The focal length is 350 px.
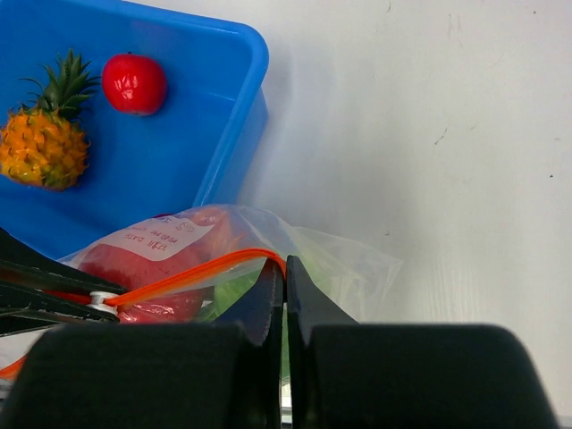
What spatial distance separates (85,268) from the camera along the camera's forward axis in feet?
0.66

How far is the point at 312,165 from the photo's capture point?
441 mm

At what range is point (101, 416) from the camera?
0.03 m

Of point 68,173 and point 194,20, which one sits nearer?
point 194,20

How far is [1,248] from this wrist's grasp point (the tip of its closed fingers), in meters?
0.12

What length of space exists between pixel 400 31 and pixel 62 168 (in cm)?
47.2

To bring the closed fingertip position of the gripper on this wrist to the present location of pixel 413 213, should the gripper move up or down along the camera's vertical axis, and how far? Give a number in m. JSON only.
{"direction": "up", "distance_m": 0.025}

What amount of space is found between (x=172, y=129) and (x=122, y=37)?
0.12 meters

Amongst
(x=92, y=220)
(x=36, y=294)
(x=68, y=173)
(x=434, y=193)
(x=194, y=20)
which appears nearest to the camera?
(x=36, y=294)

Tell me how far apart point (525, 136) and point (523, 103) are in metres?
0.04

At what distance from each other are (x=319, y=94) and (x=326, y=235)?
0.18 meters

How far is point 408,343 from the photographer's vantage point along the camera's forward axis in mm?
33

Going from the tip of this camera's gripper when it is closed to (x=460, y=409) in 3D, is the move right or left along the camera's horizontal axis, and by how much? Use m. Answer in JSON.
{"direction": "right", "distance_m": 0.016}

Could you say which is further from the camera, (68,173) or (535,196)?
(68,173)

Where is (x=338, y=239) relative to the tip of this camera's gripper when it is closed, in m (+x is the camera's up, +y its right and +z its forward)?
(-0.005, 0.060, 0.270)

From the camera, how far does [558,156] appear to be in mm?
379

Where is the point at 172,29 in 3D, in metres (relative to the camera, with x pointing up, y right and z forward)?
(0.208, -0.129, 0.380)

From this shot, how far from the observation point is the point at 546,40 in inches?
15.70

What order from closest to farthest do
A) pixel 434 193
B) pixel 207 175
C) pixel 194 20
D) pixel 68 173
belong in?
pixel 207 175, pixel 194 20, pixel 434 193, pixel 68 173

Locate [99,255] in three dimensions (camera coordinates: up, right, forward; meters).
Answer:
(-0.022, -0.111, 0.204)

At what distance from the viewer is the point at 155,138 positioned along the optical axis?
498mm

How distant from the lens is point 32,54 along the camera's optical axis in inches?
18.54

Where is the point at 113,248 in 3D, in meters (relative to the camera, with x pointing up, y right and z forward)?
(-0.017, -0.104, 0.205)

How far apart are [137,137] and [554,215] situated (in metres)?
0.54

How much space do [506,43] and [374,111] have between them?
0.17 metres

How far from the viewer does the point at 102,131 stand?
51.8 centimetres
